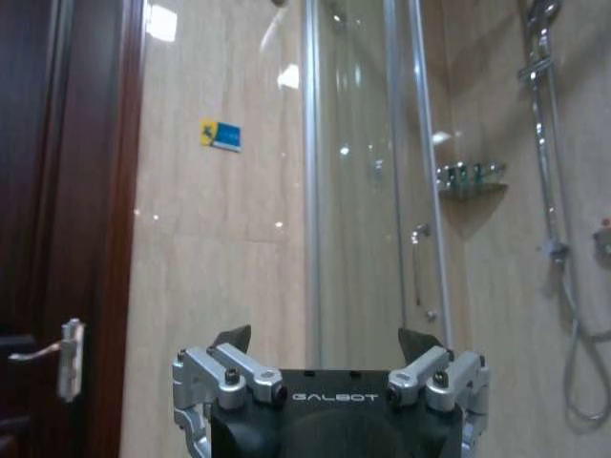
Q1. Which is closer to the camera if you compare the point at column 204, row 83 and the point at column 551, row 84?
(a) the point at column 551, row 84
(b) the point at column 204, row 83
A1. b

Q2. Compute the depth of the point at column 292, row 79 in camera coordinates.
(a) 221.3 cm
(b) 56.4 cm
(c) 111.7 cm
(d) 438.4 cm
A2. c

Q3. Please tell me the depth of the point at column 375, row 76 as seen from the camera.
(a) 179.9 cm
(b) 64.4 cm
(c) 127.7 cm
(d) 90.7 cm
A3. d

